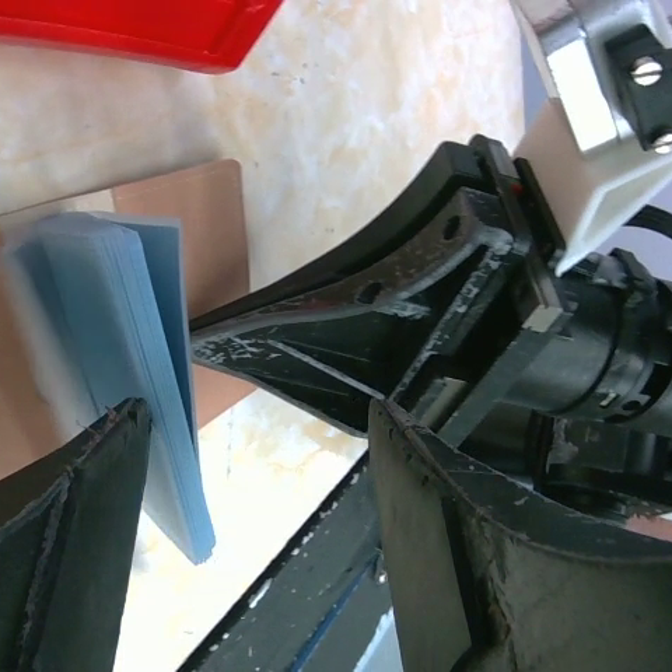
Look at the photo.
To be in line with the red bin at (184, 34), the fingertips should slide 2.3 centimetres left.
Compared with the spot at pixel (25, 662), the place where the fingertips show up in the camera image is higher.
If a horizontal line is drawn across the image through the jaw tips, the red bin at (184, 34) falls above it.
